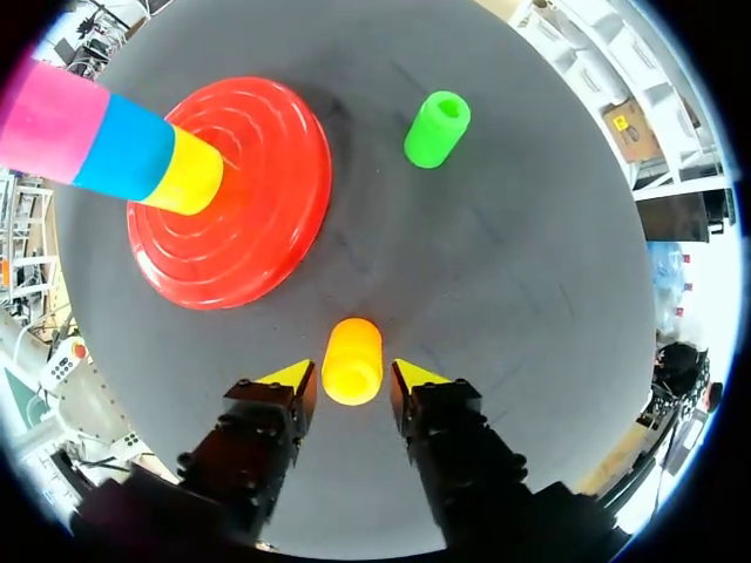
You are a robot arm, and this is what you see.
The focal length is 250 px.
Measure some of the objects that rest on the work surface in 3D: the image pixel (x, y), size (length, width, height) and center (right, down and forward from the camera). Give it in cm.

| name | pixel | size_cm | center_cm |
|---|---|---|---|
| green cylinder | [444, 117] | [2.9, 2.4, 5.0] | [3.2, -7.9, 11.6] |
| orange cylinder | [352, 364] | [2.9, 2.6, 5.3] | [-1.0, 3.7, 12.6] |

